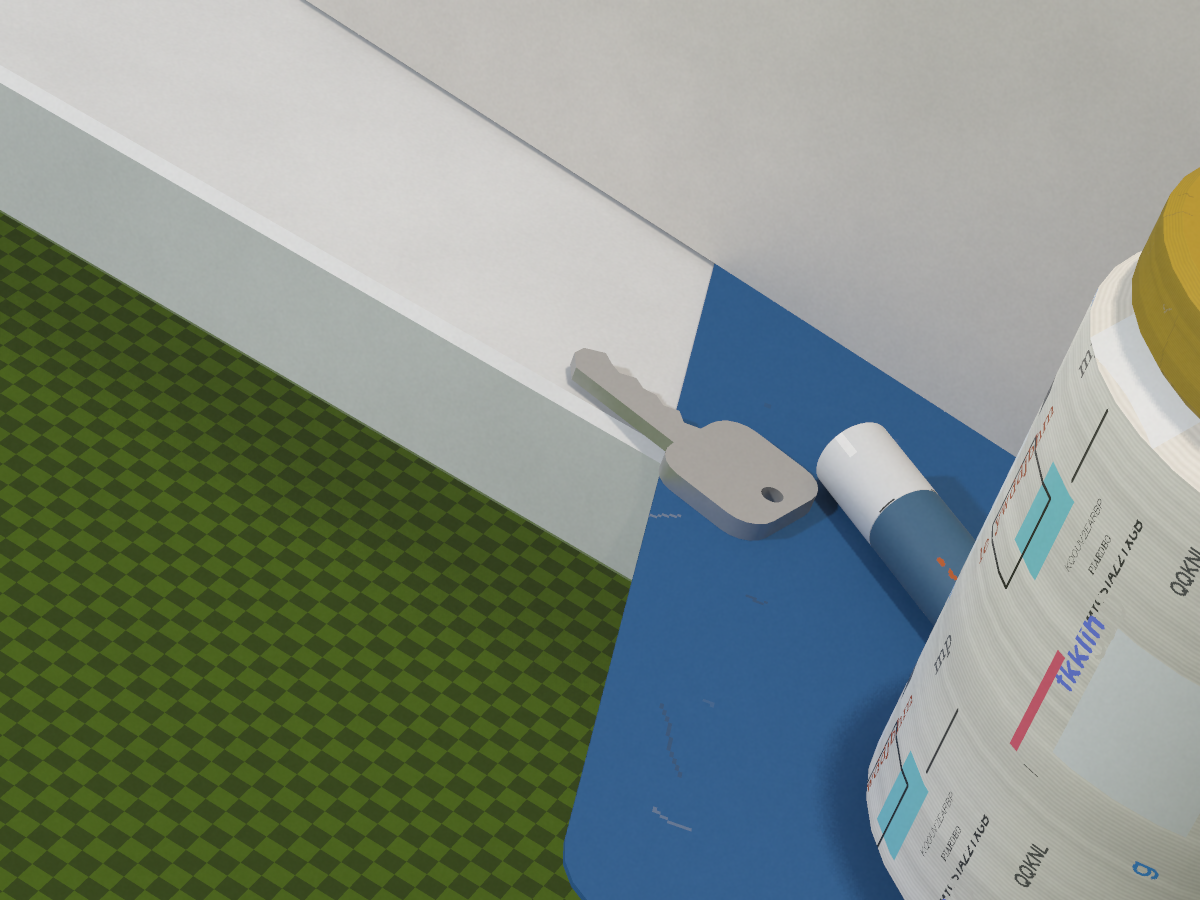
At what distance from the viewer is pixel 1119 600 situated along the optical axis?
1.505 feet

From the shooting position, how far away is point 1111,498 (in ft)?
1.500

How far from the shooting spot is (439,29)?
64.9 cm

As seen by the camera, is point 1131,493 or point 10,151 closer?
point 1131,493

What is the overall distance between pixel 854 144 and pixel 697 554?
0.294ft

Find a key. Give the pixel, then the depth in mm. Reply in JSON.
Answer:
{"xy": [706, 457], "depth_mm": 579}

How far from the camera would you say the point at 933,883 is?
0.497 meters

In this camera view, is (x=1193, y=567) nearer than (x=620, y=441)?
Yes

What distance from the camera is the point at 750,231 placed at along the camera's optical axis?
0.627 meters

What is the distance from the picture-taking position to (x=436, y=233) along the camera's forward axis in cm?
61.6

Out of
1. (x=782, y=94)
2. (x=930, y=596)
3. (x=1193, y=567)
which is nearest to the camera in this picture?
(x=1193, y=567)

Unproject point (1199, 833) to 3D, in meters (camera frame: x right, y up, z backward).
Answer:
(0.082, -0.053, -0.467)

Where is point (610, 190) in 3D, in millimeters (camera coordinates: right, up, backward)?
(2, 49, -641)

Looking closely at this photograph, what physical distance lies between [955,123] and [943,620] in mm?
123

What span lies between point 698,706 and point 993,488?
0.315 ft

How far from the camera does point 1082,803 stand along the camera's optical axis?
473 millimetres

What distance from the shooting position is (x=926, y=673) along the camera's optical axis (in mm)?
504

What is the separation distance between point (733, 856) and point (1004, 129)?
151 millimetres
